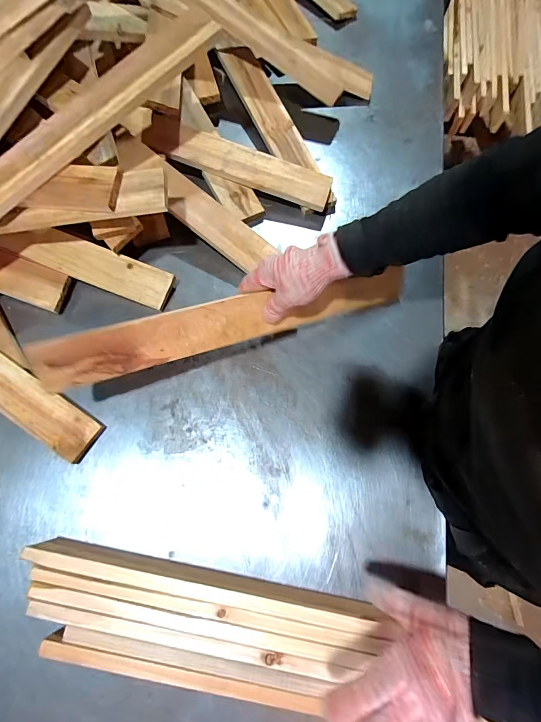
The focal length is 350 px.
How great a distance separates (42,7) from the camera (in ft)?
1.526

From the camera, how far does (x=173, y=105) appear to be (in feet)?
1.853

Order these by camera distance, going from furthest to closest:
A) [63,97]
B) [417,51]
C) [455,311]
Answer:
[455,311]
[417,51]
[63,97]

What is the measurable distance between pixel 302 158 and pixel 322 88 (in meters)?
0.168

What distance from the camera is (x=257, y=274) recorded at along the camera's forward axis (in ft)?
1.468

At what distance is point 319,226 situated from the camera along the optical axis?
625mm

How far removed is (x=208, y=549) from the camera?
0.451m

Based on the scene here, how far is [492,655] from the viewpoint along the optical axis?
29.2cm

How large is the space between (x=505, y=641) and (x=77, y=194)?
0.666m

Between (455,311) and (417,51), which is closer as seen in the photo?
(417,51)

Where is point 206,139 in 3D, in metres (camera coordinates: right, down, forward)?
(-0.107, -0.374, 0.596)

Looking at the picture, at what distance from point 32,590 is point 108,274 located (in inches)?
16.19

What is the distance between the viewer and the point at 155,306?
0.542 m

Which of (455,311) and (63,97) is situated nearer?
(63,97)

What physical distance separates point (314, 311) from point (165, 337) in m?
0.207

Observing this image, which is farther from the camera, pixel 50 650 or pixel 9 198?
pixel 9 198

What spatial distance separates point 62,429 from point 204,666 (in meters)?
0.324

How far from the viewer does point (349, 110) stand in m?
0.695

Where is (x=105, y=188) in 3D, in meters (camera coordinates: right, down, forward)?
(-0.216, -0.226, 0.463)

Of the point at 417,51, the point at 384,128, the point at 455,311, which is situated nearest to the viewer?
the point at 384,128

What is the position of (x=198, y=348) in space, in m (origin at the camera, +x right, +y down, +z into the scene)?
(-0.092, -0.017, 0.453)

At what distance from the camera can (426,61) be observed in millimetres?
744

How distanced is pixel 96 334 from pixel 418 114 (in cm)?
73.6
